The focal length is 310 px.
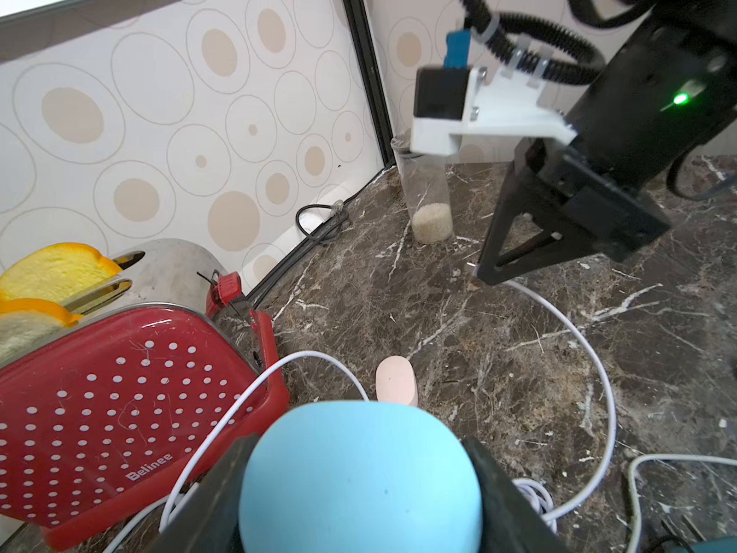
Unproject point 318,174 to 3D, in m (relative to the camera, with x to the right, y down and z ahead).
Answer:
(-0.116, -0.216, 0.695)

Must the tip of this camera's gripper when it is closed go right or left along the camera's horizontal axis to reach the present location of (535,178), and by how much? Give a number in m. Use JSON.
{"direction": "right", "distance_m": 0.098}

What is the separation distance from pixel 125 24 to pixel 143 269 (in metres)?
0.328

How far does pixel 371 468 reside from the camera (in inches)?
2.96

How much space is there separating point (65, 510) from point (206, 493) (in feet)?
1.233

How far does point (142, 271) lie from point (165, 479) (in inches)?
7.89

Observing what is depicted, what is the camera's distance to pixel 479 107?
18.4cm

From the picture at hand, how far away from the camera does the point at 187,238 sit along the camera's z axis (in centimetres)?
51.0

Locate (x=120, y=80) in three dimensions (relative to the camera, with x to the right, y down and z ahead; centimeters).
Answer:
(-33.0, -24.5, 39.6)

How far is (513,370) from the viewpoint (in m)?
0.318

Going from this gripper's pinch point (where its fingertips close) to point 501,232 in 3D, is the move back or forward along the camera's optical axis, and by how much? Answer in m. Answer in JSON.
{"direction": "forward", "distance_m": 0.112}

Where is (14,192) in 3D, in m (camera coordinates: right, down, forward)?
(-0.416, -0.092, 0.343)

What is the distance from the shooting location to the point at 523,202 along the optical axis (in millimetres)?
187

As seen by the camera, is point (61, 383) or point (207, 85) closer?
point (61, 383)

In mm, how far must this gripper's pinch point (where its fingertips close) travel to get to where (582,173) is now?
155

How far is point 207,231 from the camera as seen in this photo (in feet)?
1.752

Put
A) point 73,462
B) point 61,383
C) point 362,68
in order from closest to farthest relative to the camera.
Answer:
point 61,383 → point 73,462 → point 362,68

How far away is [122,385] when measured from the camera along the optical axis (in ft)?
0.821

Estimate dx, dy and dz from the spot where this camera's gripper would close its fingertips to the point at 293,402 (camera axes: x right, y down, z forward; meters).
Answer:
(-0.087, 0.091, 0.274)

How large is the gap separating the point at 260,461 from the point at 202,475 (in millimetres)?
331

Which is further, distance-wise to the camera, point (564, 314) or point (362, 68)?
point (362, 68)

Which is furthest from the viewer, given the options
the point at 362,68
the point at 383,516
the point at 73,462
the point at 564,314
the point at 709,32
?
the point at 362,68

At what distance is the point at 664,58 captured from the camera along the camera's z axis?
14.2 cm

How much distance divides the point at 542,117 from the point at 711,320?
0.277m

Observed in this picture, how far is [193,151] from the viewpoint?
488 millimetres

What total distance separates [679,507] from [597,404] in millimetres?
73

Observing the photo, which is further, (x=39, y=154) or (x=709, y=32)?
(x=39, y=154)
